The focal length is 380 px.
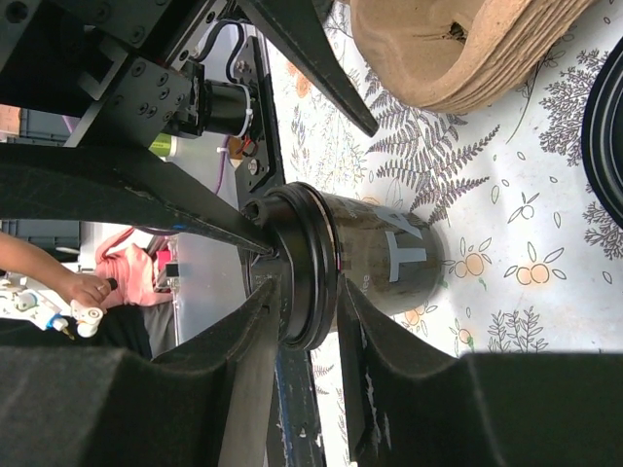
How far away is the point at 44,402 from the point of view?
0.103 ft

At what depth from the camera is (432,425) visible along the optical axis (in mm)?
43

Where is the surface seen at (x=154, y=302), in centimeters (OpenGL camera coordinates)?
(-40.5, -16.5, -97.8)

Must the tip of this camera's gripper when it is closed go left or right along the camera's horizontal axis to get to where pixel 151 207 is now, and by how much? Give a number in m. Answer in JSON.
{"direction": "left", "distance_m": 0.059}

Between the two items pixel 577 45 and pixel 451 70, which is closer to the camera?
pixel 451 70

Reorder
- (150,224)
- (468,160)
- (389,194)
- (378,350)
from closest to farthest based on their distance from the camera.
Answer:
(378,350), (150,224), (468,160), (389,194)

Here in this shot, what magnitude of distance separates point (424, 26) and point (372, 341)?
18.2cm

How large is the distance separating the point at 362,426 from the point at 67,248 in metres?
2.393

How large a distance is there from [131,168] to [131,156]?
17 millimetres

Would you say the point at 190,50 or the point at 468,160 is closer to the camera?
the point at 190,50

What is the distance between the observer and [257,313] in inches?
4.11

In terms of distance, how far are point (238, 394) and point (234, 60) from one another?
1.793 feet

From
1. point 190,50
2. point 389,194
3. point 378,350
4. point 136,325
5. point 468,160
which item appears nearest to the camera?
point 378,350

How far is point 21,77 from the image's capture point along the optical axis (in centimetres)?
12.4

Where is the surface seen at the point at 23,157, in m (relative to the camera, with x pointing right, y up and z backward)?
(-0.082, 0.023, -0.107)

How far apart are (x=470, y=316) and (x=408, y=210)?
82 mm

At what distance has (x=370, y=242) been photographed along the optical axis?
0.634ft

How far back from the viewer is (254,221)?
0.648 ft

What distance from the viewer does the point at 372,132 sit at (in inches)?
6.63

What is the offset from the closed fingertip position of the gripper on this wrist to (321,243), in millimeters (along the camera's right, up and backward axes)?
(6, 16, -28)

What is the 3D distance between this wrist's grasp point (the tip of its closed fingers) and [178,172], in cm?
8.6

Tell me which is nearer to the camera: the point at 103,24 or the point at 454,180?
the point at 103,24

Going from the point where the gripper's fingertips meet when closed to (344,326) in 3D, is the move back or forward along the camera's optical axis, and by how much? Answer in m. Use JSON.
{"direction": "back", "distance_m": 0.032}

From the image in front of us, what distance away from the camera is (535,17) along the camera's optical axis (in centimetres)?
13.4

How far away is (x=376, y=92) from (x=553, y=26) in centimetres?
16.1

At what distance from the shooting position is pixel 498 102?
20.8 centimetres

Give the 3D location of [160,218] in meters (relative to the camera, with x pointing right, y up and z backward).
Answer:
(-0.058, 0.007, -0.146)
